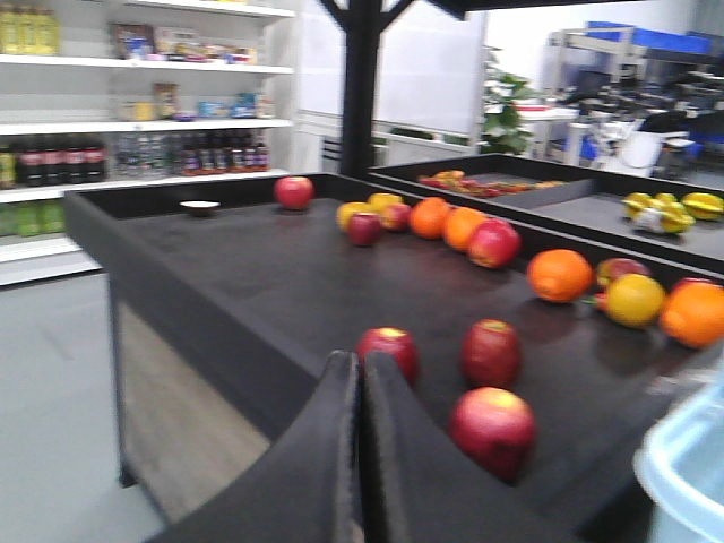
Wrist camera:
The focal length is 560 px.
camera-to-spot at pixel (50, 127) distance = 103.5 inches.
estimated depth of the spot at pixel (601, 405) = 25.5 inches.
line length the spot at pixel (391, 500) to the spot at pixel (479, 128) = 83.7 inches.
